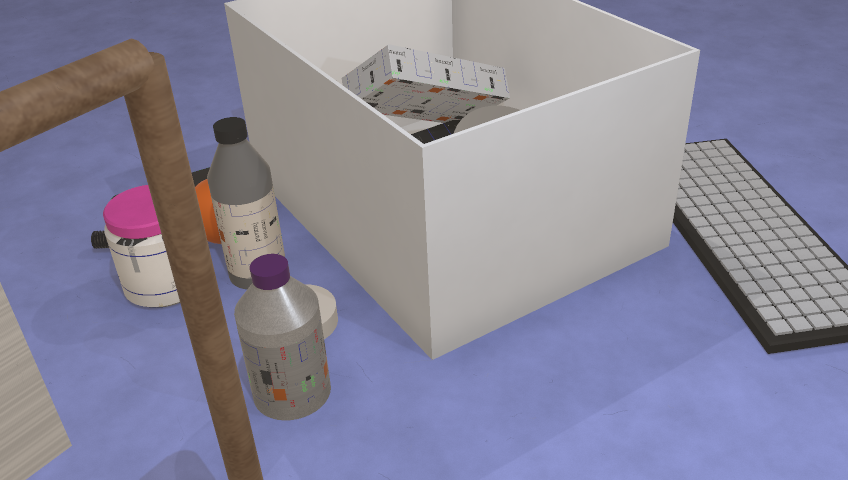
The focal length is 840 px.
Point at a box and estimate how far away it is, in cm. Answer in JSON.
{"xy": [426, 84], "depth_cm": 89.3}
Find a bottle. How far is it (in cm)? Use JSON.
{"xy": [282, 341], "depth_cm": 65.7}
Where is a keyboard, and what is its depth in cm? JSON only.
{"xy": [760, 251], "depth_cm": 84.4}
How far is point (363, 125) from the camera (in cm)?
71.0
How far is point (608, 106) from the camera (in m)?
0.73
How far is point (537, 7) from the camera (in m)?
0.93
